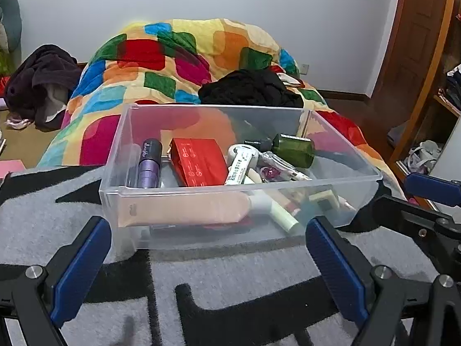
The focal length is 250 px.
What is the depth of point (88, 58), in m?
1.564
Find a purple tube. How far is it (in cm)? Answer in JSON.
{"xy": [152, 149], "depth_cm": 29.8}
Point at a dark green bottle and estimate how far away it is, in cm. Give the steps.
Position in the image: (296, 151)
Endpoints: (245, 143), (314, 154)
Size in the image = √((314 - 245)² + (154 - 143)²) = 70 px
Actual size ≈ 9.4 cm
Distance = focal length · actual size / size in the image = 250 · 9.4 / 70 = 33.6 cm
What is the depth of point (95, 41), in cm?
151.1
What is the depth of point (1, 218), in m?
0.203
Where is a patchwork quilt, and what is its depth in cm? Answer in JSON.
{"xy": [152, 63], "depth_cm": 75.7}
